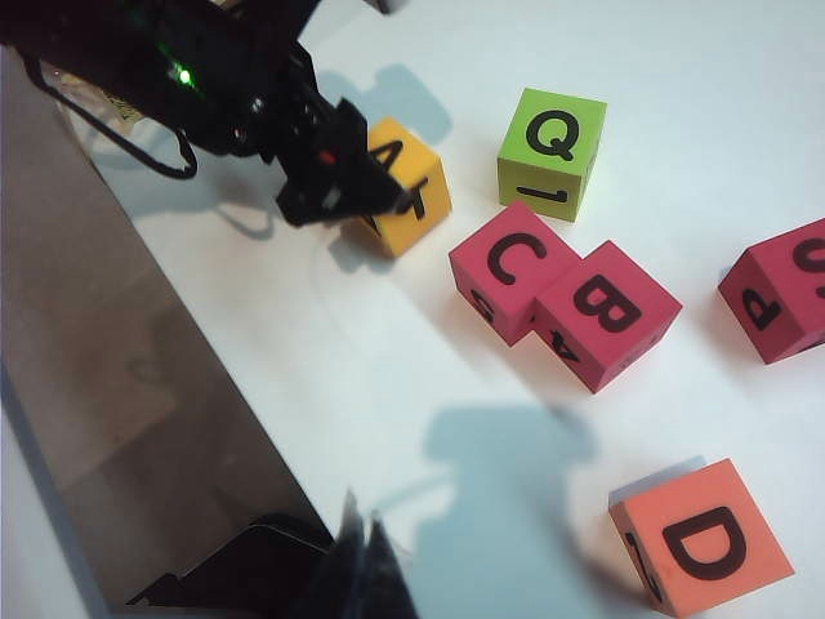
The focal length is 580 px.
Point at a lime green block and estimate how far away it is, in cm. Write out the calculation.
Location: (548, 151)
Edge pixels: (504, 141), (592, 163)
Span in the image = √((592 - 504)² + (163 - 141)²) = 91 px
True span ≈ 5.1 cm
Depth = focal length · true span / span in the image = 580 · 5.1 / 91 = 32.5 cm
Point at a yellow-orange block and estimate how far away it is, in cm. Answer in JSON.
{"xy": [400, 151], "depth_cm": 34.8}
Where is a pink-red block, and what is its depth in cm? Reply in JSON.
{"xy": [771, 289], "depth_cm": 28.8}
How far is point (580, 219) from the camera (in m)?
0.371
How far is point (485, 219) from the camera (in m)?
0.382
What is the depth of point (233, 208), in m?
0.418
